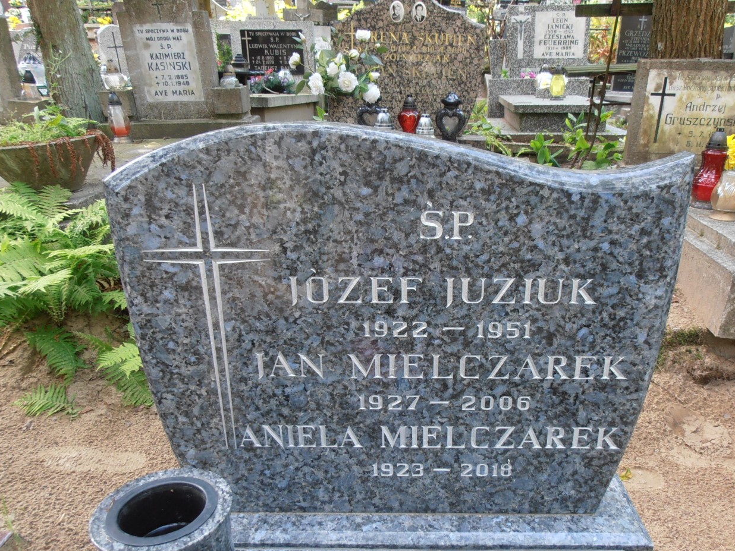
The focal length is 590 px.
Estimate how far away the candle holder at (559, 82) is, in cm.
479.9
